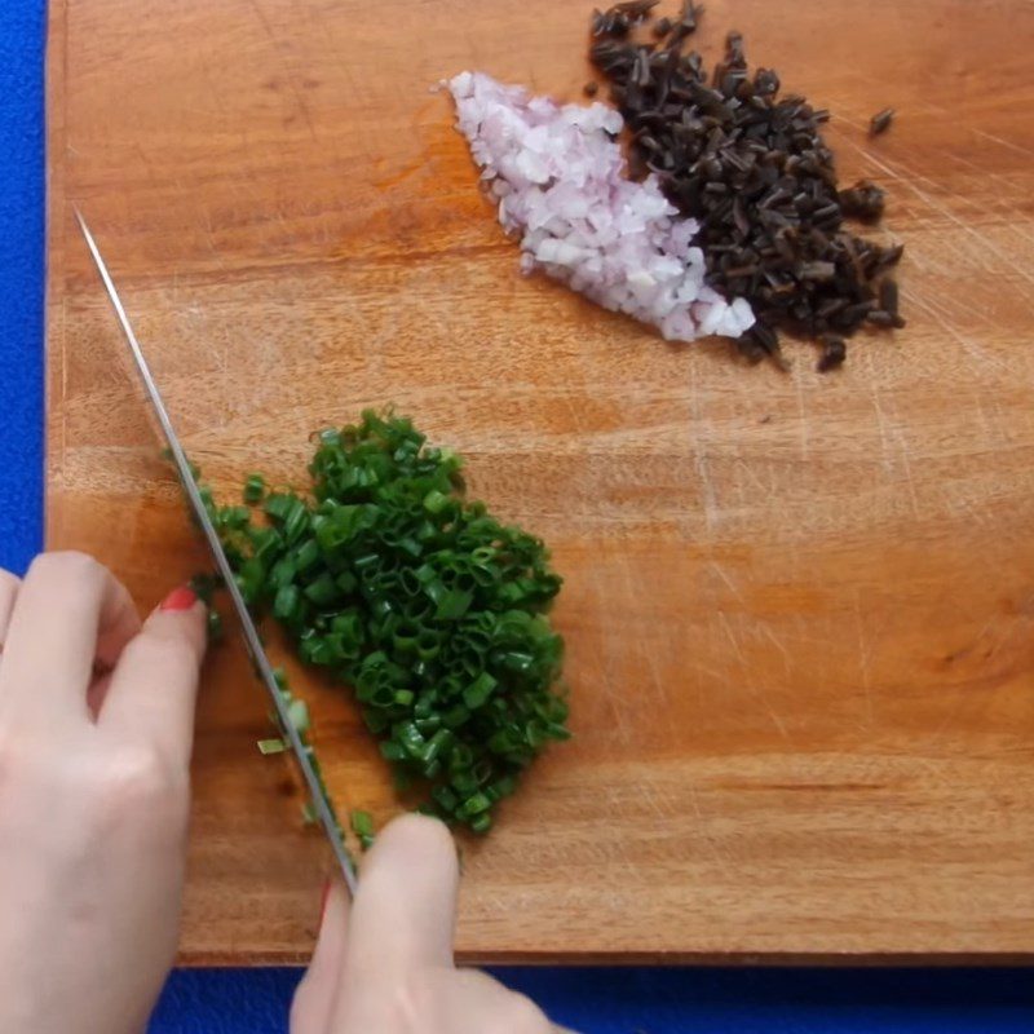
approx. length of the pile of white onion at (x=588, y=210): 8.8 cm
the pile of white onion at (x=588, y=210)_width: 3.4 cm
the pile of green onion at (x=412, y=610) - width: 5.3 cm
